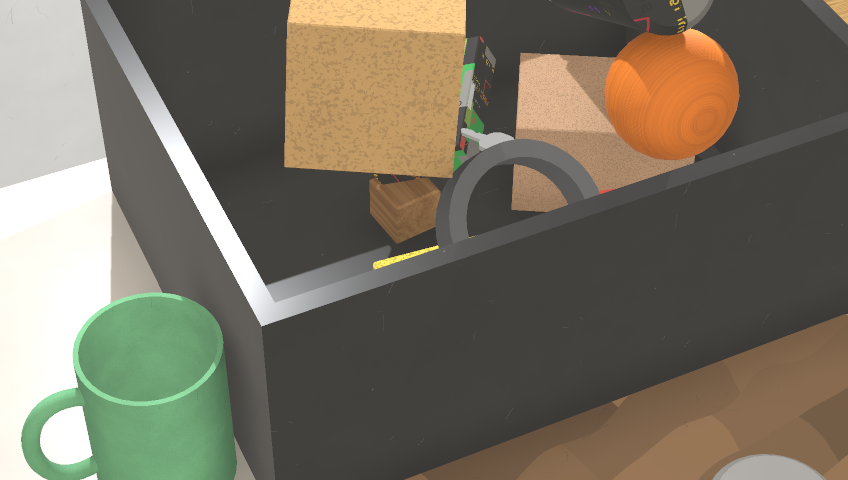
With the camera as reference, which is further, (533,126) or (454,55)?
(533,126)

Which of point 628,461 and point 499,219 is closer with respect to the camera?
point 628,461

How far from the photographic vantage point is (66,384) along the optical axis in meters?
1.049

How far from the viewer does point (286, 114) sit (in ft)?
3.197

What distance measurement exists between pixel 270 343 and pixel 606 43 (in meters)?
0.490

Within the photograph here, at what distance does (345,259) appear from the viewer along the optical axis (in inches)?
44.08

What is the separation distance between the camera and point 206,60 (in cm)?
111.2

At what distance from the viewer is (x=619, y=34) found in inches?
49.84

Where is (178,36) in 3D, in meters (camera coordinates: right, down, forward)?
(-0.153, -0.127, 1.089)

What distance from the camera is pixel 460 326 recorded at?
92.7 centimetres

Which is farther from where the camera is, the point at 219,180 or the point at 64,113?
the point at 64,113

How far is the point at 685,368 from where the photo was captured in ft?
3.455

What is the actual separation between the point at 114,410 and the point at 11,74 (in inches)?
18.29

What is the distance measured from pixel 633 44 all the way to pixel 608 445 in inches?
9.45

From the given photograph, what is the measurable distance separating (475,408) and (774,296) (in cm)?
20.0

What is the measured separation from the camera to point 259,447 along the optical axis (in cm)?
95.9

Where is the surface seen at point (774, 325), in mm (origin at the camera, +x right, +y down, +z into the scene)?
(214, 52, 1065)
